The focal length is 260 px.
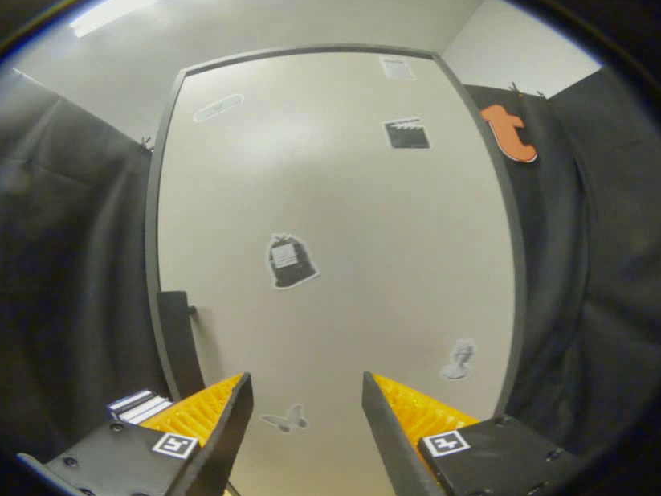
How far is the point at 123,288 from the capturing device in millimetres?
612

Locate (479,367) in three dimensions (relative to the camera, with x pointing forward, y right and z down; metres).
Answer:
(0.198, 0.146, 0.126)

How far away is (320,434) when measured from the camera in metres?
0.194

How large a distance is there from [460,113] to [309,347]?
0.300 metres

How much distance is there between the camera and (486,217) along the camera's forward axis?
0.684 ft

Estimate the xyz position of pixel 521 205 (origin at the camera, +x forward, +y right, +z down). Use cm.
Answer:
(65.1, 59.2, -16.7)

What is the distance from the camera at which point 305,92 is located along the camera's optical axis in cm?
22.0

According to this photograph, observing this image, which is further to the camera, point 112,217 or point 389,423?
point 112,217

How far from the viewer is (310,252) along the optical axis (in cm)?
20.6

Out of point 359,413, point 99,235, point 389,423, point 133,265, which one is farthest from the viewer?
point 133,265

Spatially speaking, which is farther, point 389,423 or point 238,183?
point 238,183

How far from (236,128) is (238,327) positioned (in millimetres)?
211

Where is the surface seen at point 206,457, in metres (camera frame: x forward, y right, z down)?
(0.049, -0.038, 0.075)

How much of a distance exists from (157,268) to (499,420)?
27.1 cm

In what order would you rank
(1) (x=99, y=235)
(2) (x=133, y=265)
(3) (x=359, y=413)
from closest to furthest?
(3) (x=359, y=413) < (1) (x=99, y=235) < (2) (x=133, y=265)

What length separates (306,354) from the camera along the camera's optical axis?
0.200 metres

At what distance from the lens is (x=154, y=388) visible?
585mm

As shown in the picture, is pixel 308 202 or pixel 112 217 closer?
pixel 308 202

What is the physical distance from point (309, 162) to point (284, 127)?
51 millimetres

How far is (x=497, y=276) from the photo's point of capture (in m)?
0.204

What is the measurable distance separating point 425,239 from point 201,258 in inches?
7.43

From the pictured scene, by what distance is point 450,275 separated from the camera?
0.205m

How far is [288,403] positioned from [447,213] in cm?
23.9
